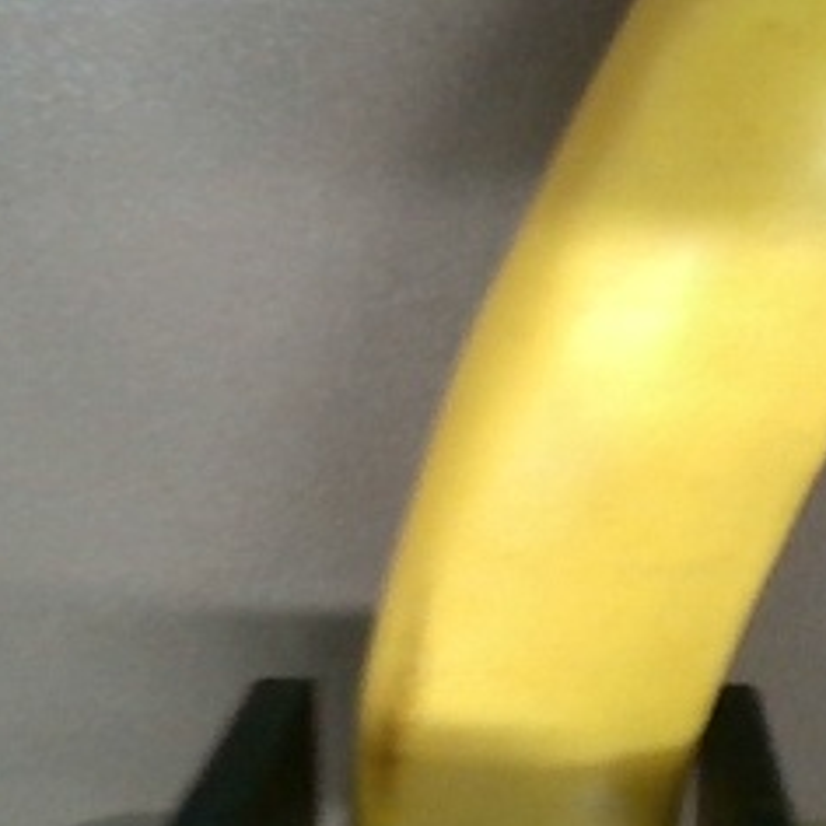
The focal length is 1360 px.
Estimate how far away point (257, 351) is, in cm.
16.0
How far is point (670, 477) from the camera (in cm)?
12.6
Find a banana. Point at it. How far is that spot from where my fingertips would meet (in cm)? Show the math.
Where the fingertips would meet: pixel (496, 804), depth ≈ 16.4 cm
Banana: pixel (754, 180), depth ≈ 11.9 cm
Ahead = object depth − fingertip depth = 11.9 − 16.4 = -4.5 cm
Right of the fingertips ≈ 2.5 cm
Down from the fingertips ≈ -7.2 cm
Straight-line distance = √(ahead² + right² + down²) = √((-4.5)² + 2.5² + (-7.2)²) = 8.9 cm
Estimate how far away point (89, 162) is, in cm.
15.4
